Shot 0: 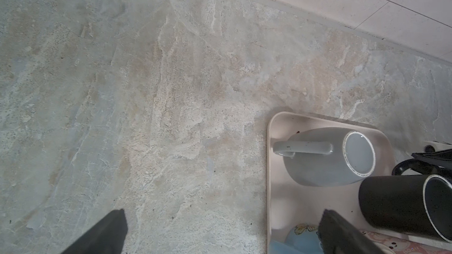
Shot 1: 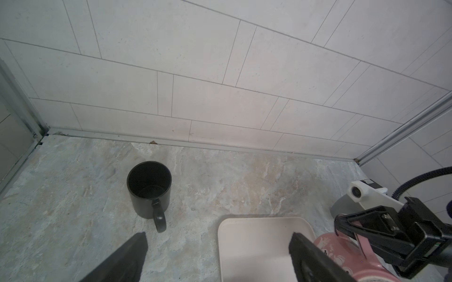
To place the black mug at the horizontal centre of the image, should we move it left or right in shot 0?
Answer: Left.
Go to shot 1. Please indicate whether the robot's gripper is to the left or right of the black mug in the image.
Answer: Right.
